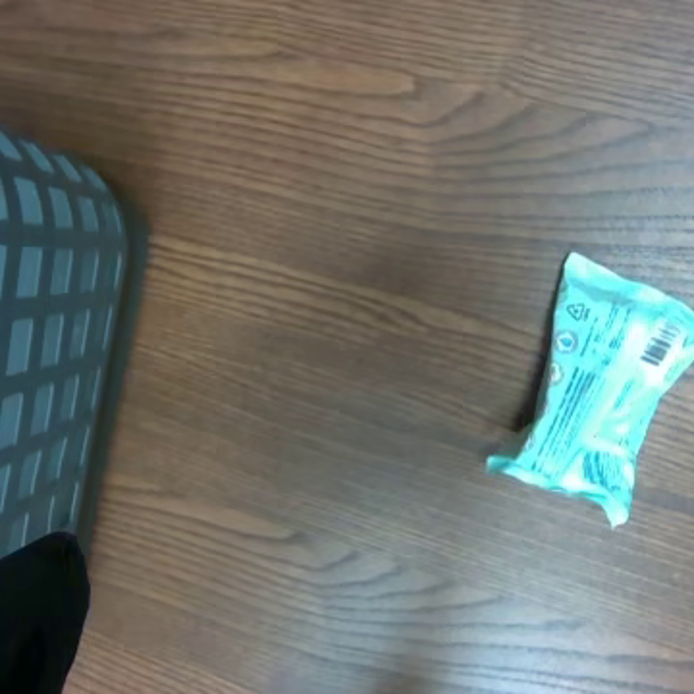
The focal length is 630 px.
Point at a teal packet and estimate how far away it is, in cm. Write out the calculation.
Position in the image: (629, 336)
Edge pixels: (553, 491), (646, 285)
Apparent span = √((646 − 553)² + (491 − 285)²) = 226 px
Physical span ≈ 12.2 cm
Depth = focal length × physical span / apparent span = 630 × 12.2 / 226 = 34.0 cm
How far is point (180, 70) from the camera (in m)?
0.381
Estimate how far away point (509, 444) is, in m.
0.369
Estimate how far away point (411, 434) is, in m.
0.380
